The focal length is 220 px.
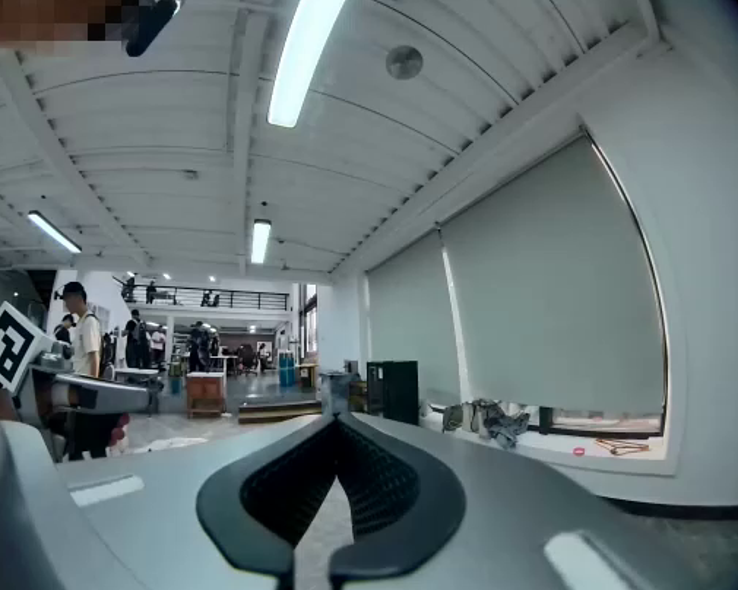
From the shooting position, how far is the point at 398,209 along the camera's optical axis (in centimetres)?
282.7

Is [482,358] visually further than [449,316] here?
No

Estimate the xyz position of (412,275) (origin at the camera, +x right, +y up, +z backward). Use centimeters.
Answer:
(60.4, 27.1, -301.9)

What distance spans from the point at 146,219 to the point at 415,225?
12.055 feet

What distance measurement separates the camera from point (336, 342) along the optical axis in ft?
15.052

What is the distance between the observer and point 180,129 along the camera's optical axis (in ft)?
3.798

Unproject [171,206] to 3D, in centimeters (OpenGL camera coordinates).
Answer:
(-239.9, 115.4, -197.1)

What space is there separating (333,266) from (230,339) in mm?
3851

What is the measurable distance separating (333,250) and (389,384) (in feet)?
8.544

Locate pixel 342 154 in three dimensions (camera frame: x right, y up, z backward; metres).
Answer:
(-0.214, 1.335, -1.869)

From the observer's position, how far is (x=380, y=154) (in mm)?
1928

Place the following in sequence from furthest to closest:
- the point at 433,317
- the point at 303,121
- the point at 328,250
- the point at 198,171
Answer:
the point at 328,250 → the point at 433,317 → the point at 198,171 → the point at 303,121

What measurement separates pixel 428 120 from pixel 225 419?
480.6 centimetres

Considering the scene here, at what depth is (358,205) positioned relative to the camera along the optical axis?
268.0cm

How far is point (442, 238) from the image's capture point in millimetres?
2587

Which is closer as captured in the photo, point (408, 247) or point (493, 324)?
point (493, 324)

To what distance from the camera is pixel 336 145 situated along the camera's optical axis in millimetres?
1766

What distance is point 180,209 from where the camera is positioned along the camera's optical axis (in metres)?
2.060

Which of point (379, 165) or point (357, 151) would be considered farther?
point (379, 165)

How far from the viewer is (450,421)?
1.924m

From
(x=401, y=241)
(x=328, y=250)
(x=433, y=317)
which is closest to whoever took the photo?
(x=433, y=317)

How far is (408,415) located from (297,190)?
2.697 meters

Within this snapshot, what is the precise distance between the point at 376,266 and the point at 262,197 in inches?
86.17
